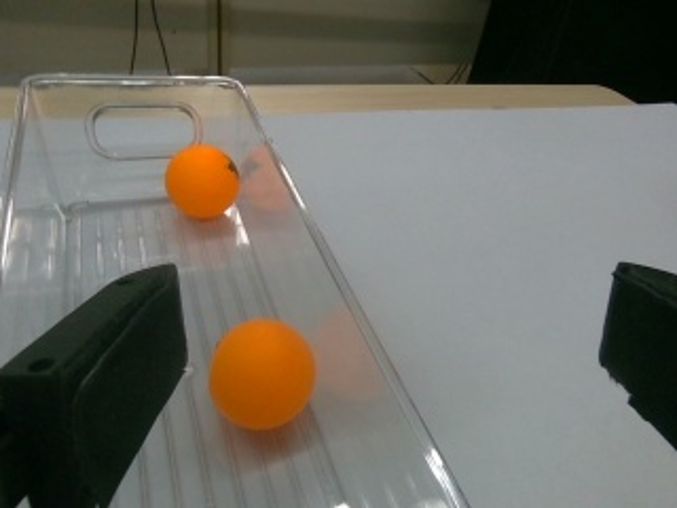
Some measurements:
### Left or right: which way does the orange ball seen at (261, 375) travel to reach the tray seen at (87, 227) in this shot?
left

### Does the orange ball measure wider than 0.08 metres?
no

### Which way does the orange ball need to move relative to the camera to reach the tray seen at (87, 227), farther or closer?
farther

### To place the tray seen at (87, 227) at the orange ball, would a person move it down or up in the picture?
down

